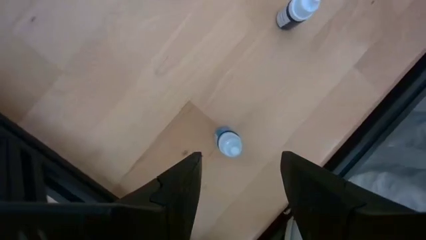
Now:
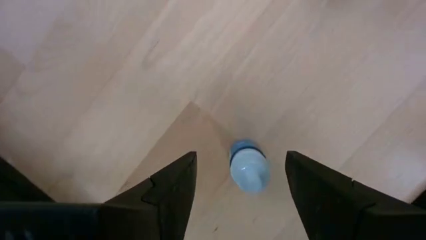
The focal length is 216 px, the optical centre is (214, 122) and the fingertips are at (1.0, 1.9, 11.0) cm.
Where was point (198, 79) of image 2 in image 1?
[194, 85]
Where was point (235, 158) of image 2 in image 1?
[220, 138]
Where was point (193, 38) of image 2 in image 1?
[192, 57]
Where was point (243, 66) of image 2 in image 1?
[226, 76]
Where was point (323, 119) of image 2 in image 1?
[274, 112]
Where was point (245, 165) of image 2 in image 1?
[227, 142]
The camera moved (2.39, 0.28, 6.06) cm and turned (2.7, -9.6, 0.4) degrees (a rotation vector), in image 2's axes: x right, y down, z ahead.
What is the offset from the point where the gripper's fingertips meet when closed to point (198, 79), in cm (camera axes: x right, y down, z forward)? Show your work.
Match in image 1: (194, 85)
Lens distortion: small
Without the rotation = (194, 85) rotated by (-2.7, 9.6, -0.4) degrees = (230, 95)
Parallax in x = 230 - 198 = 32 px
Pixels from centre = 230 - 214 = 16 px
Depth = (focal length * move right - pixels from centre * move ahead) / parallax = (216 * 2.39 - 16 * 6.06) / 32 = (516.24 - 96.96) / 32 = 419.28 / 32 = 13.1 cm
Right of the camera = (x - centre x) * depth / focal length = (198 - 214) * 13.1 / 216 = -1.0 cm
Down from the camera = (y - centre y) * depth / focal length = (79 - 122) * 13.1 / 216 = -2.6 cm
Offset = (right, down, depth) - fingertips = (-1.0, -2.6, 13.1) - (1.0, 1.9, 11.0) = (-2.0, -4.5, 2.1) cm
If I closed now, would that point be between the fingertips? no
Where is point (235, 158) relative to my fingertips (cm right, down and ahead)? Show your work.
Match in image 1: (220, 138)
Lens distortion: small
Without the rotation = (220, 138) rotated by (-2.7, 9.6, -0.4) degrees = (257, 149)
Parallax in x = 257 - 235 = 22 px
Pixels from centre = 257 - 214 = 43 px
Depth = (focal length * move right - pixels from centre * move ahead) / parallax = (216 * 2.39 - 43 * 6.06) / 22 = (516.24 - 260.58) / 22 = 255.66 / 22 = 11.6 cm
Right of the camera = (x - centre x) * depth / focal length = (235 - 214) * 11.6 / 216 = 1.1 cm
Down from the camera = (y - centre y) * depth / focal length = (158 - 122) * 11.6 / 216 = 1.9 cm
Offset = (right, down, depth) - fingertips = (1.1, 1.9, 11.6) - (1.0, 1.9, 11.0) = (0.1, 0.0, 0.6) cm
If I closed now, would that point be between the fingertips? maybe
